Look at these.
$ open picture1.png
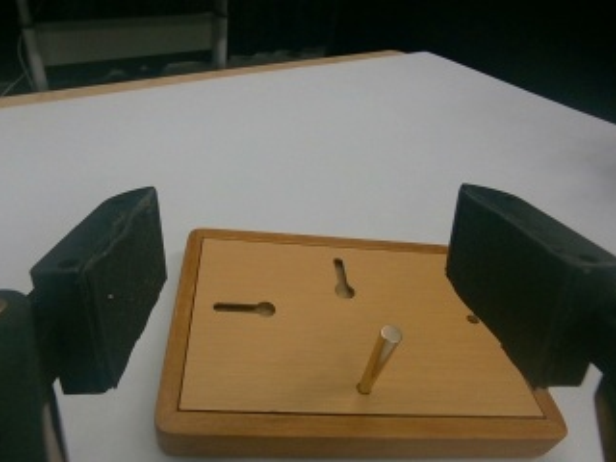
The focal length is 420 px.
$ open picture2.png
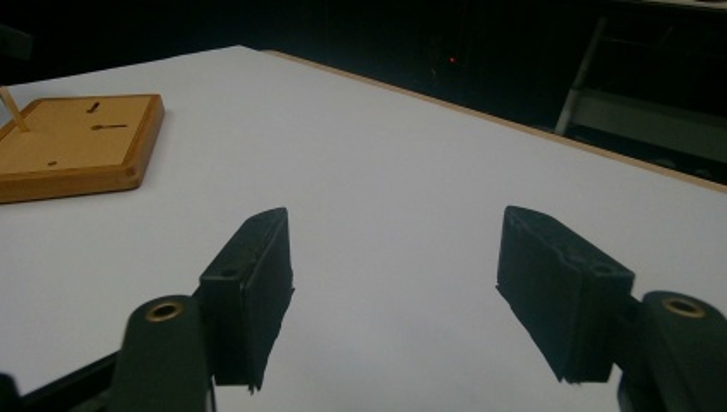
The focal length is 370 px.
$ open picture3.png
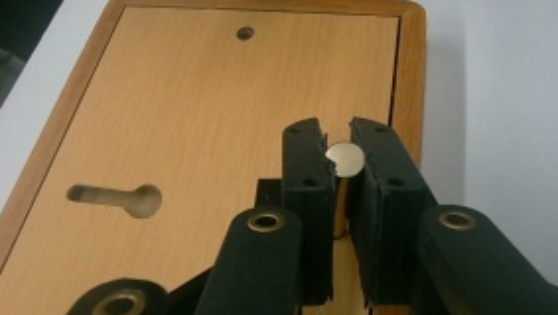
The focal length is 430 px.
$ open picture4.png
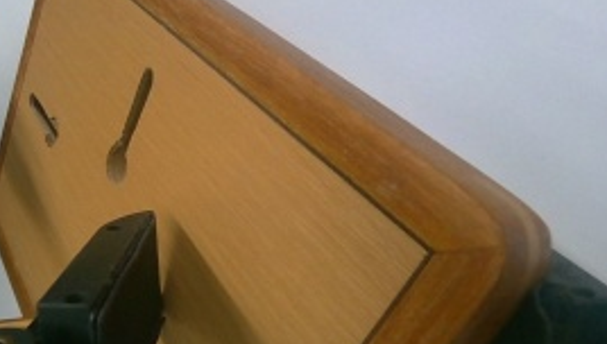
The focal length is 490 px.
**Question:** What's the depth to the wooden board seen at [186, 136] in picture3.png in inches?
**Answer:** The wooden board seen at [186, 136] in picture3.png is at a depth of 5.2 in.

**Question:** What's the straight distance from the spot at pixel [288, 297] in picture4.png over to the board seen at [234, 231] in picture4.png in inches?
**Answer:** Measured point to point, the spot at pixel [288, 297] in picture4.png and the board seen at [234, 231] in picture4.png are 0.6 in apart.

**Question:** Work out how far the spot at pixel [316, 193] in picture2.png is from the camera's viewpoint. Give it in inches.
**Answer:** The scene depth at the spot at pixel [316, 193] in picture2.png is 12.4 in.

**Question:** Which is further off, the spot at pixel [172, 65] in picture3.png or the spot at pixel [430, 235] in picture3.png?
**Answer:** For the spot at pixel [172, 65] in picture3.png versus the spot at pixel [430, 235] in picture3.png, the deeper object is the spot at pixel [172, 65] in picture3.png.

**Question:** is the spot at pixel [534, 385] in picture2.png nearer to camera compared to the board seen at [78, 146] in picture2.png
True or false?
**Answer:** true

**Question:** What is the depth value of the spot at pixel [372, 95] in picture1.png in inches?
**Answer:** From the look of it, the spot at pixel [372, 95] in picture1.png is 21.7 in from the camera.

